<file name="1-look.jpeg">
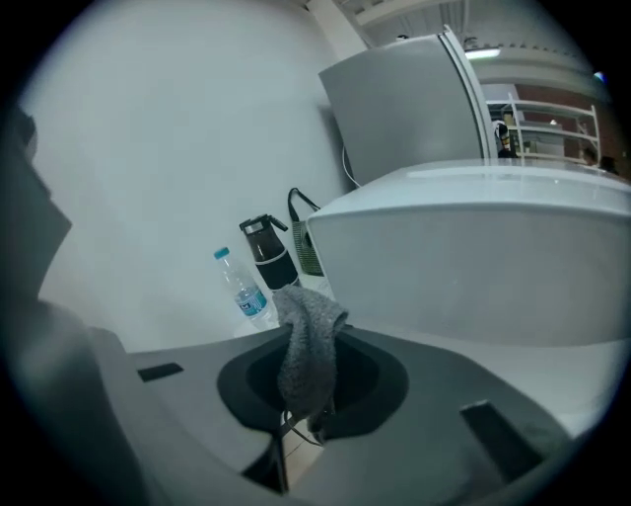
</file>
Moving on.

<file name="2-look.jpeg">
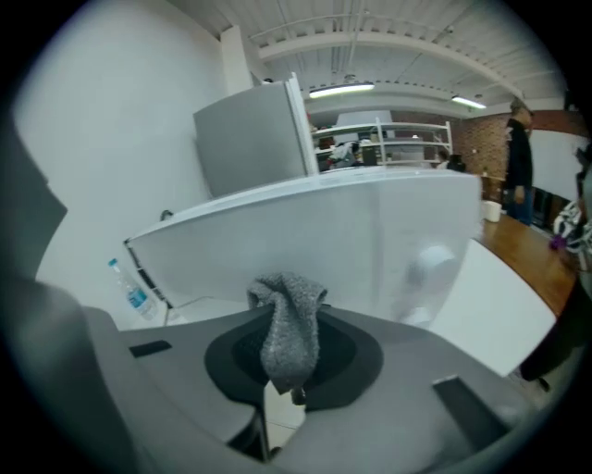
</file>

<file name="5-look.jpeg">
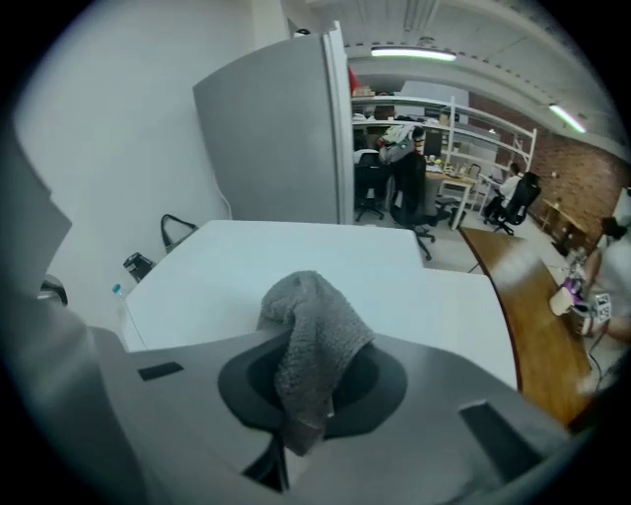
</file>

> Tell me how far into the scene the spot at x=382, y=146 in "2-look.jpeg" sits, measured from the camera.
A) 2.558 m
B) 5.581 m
A
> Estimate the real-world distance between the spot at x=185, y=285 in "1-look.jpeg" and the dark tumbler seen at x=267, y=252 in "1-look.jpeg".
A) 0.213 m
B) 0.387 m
A
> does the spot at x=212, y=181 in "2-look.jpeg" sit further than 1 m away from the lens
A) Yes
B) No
B
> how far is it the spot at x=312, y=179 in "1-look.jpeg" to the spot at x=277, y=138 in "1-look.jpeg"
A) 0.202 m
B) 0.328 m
A
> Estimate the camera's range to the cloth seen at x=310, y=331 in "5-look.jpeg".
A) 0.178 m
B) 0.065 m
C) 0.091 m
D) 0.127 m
C
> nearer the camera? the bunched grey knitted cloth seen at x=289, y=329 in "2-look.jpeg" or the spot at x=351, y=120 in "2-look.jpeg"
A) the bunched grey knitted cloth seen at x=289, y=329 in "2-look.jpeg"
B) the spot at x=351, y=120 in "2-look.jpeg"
A
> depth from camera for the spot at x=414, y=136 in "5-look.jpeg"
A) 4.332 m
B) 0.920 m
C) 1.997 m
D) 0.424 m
B
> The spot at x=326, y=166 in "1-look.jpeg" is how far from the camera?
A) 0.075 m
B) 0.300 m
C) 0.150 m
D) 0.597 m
D
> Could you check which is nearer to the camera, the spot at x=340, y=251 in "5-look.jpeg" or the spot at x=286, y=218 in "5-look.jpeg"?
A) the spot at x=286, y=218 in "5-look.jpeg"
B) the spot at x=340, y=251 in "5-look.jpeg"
B
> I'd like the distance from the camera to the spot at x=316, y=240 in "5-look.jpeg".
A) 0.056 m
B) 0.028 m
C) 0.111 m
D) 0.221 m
D
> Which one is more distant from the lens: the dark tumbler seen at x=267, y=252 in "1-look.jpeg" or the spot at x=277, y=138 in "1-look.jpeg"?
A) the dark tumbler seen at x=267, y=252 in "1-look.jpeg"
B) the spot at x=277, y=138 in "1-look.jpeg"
B
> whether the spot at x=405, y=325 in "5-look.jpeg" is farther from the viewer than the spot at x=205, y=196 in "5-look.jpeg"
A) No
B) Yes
A
